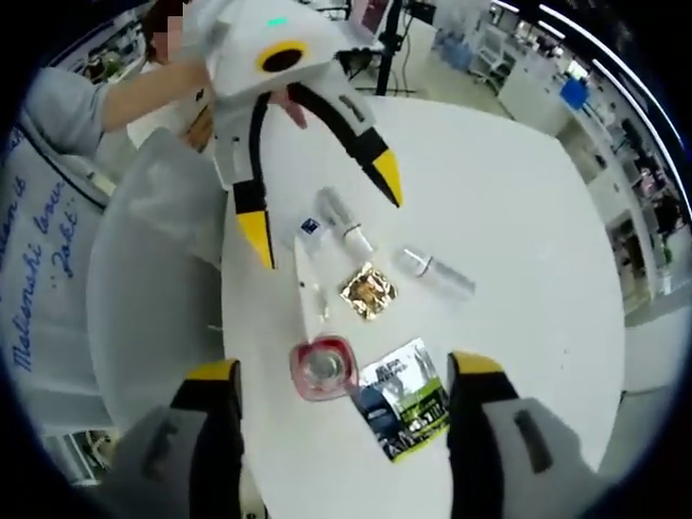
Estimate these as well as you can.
the spot at [189, 282] depth value (cm): 28.0
depth to the spot at [438, 359] (cm): 27.1
the spot at [438, 359] to the spot at [333, 247] dist (cm): 21.7
the spot at [294, 289] camera range (cm): 29.8
sensor-to-spot at [444, 270] distance (cm): 28.6
